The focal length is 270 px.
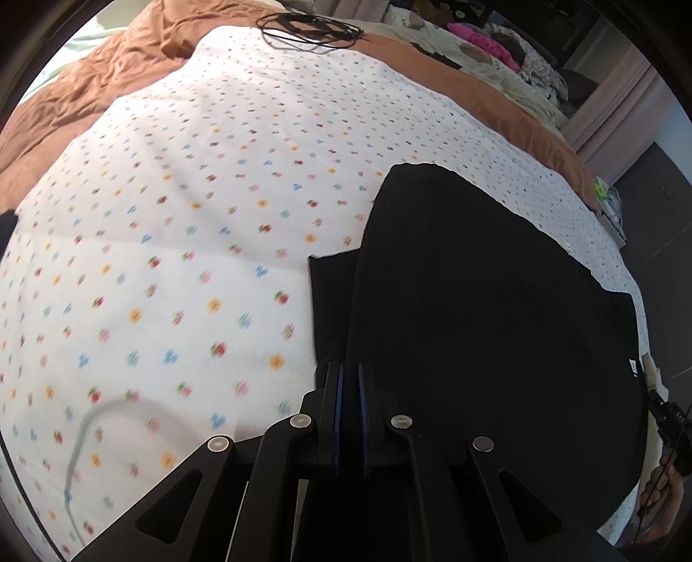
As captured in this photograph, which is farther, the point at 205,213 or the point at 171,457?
the point at 205,213

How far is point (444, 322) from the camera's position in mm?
151

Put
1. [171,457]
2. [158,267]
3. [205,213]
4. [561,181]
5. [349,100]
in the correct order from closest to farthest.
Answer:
1. [171,457]
2. [158,267]
3. [205,213]
4. [349,100]
5. [561,181]

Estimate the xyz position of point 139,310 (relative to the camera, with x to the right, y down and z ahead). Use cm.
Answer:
(-11.9, 0.6, 11.7)

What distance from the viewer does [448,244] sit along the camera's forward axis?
174 millimetres

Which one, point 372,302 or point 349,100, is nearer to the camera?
point 372,302

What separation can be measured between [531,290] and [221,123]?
0.342 metres

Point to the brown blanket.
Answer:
(87, 95)

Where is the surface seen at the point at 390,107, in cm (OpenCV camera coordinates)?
(6.9, -30.9, 34.1)

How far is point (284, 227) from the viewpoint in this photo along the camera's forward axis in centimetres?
17.8

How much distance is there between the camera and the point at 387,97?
0.357m

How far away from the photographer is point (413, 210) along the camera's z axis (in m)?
0.176

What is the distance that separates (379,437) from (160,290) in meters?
0.140

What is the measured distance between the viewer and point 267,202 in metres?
0.183

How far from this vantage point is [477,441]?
0.063m

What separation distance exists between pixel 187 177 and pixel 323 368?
184mm

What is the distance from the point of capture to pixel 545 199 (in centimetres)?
38.8

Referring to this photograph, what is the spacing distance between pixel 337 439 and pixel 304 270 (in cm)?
11.3
